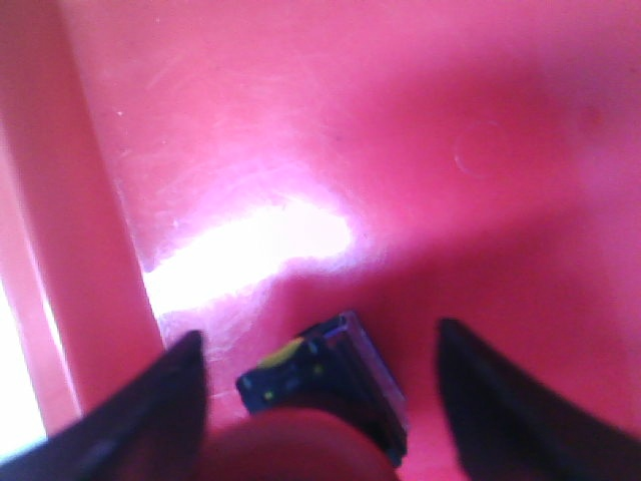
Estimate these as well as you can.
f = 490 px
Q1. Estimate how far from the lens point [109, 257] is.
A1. about 0.154 metres

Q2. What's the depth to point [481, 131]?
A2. about 0.145 metres

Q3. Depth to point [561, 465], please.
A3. about 0.068 metres

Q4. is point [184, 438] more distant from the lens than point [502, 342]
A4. no

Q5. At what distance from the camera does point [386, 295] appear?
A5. about 0.152 metres

